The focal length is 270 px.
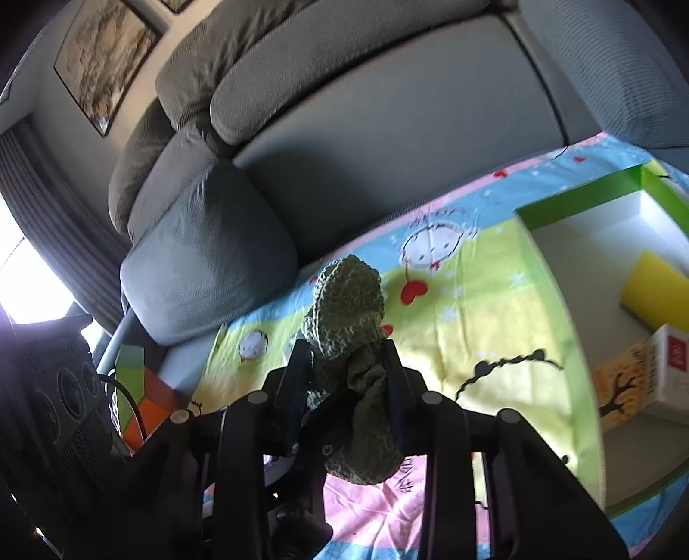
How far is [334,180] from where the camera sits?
537 millimetres

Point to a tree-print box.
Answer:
(620,383)

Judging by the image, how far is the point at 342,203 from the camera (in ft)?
1.840

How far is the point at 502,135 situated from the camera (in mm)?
394

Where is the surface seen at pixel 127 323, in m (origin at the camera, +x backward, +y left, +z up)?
(-0.768, 0.870, -0.163)

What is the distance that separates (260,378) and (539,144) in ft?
2.275

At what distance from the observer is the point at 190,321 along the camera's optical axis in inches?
23.13

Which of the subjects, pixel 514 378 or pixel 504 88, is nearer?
pixel 514 378

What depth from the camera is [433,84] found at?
0.380m

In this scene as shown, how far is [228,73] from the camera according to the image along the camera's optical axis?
0.411 m

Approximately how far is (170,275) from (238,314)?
0.692 feet

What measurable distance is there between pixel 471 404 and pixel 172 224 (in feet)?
2.115

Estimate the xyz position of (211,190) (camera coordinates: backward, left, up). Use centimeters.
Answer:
(-46.4, 27.5, 18.5)

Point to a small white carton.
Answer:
(671, 370)

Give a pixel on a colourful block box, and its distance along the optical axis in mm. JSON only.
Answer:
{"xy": [138, 387], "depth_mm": 360}

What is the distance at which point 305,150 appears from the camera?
515 mm

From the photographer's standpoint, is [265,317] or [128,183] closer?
[265,317]

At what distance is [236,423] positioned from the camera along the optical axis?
61 mm

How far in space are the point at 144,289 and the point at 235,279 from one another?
38.4cm
